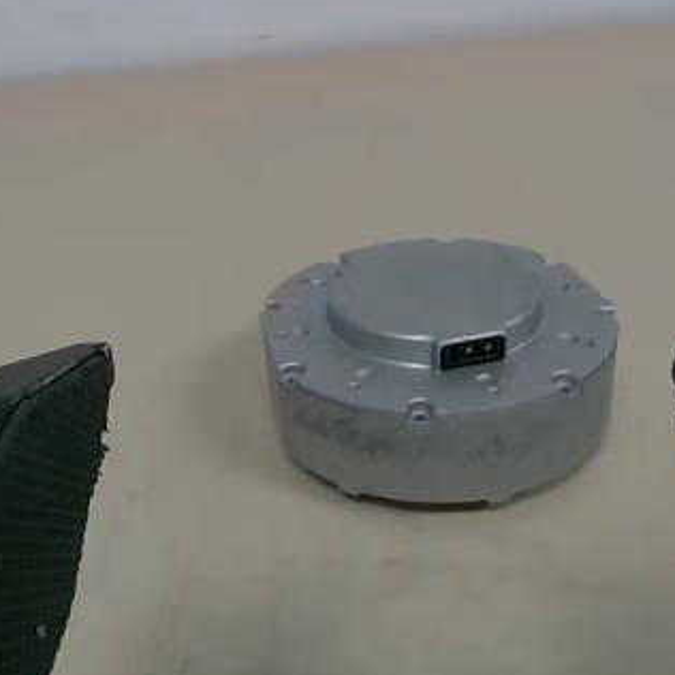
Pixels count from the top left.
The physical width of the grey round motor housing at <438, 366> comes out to 7.9 centimeters.
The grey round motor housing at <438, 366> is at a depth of 19.2 centimeters.
